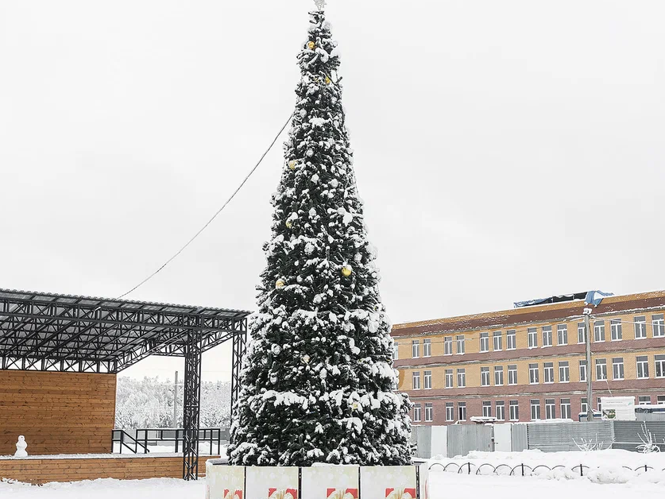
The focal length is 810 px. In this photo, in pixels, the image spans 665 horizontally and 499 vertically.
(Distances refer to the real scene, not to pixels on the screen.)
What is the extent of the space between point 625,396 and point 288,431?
45179mm

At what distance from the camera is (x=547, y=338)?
212 feet

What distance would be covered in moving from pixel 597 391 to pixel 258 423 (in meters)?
47.6

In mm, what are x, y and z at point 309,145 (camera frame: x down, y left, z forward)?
(-2527, 556, 19738)

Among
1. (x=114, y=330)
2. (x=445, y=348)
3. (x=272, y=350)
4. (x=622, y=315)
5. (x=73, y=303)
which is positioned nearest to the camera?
(x=272, y=350)

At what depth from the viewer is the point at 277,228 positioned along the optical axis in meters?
19.8

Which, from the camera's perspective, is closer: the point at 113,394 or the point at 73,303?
the point at 73,303

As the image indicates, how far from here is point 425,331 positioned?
74.0 meters

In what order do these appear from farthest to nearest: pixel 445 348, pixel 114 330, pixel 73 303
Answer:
pixel 445 348, pixel 114 330, pixel 73 303

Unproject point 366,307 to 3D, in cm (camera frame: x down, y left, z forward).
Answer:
(139, -82, 1930)

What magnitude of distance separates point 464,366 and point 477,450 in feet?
91.4

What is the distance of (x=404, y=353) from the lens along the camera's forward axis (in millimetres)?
75547

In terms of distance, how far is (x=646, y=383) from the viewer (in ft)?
191

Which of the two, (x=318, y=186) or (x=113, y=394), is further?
(x=113, y=394)

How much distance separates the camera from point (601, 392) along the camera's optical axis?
60306 millimetres

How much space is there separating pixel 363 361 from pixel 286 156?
5439 mm

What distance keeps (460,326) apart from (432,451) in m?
27.8

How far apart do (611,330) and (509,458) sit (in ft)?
94.9

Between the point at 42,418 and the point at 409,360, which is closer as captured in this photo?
the point at 42,418

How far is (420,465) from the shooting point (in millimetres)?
18155

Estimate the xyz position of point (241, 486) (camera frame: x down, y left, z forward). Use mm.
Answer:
(5033, 1934, 17296)

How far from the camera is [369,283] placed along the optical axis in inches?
769

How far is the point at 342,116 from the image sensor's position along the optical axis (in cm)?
2033
